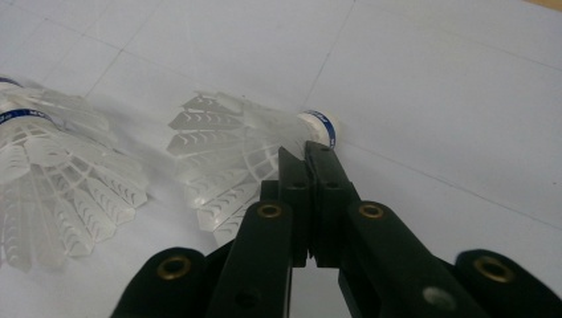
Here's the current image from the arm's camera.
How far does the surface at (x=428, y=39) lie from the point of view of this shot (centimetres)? Along the camera's viewing axis, the surface at (x=428, y=39) is 19 centimetres out.
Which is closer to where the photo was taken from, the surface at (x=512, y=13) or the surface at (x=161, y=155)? Between the surface at (x=512, y=13) and the surface at (x=161, y=155), the one more in the foreground is the surface at (x=161, y=155).
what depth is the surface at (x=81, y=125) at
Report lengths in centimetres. The camera is separated from the surface at (x=81, y=125) by 15 centimetres.
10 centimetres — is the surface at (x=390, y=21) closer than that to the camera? No.
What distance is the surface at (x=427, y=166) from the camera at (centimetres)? Seen from the camera, the surface at (x=427, y=166) lies at a depth of 16 centimetres.
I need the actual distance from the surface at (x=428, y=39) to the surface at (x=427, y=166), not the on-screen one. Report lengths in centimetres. Measured point to point, the surface at (x=428, y=39) and the surface at (x=427, y=166) are 9 centimetres apart.
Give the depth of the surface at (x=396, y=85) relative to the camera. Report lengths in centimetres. The photo places the surface at (x=396, y=85) at a depth of 17 centimetres.
